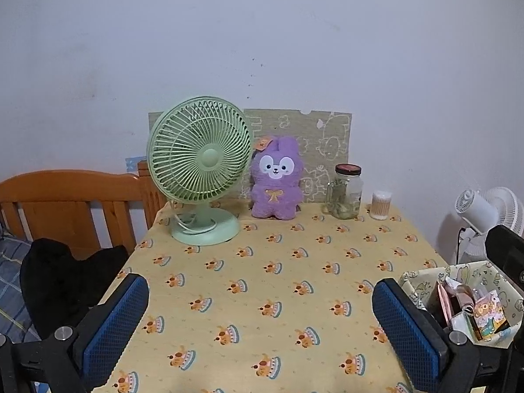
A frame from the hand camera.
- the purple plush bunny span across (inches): 5.2
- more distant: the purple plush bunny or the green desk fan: purple plush bunny
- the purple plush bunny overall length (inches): 8.9
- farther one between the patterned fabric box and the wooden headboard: wooden headboard
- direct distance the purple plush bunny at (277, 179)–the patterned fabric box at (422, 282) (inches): 17.7
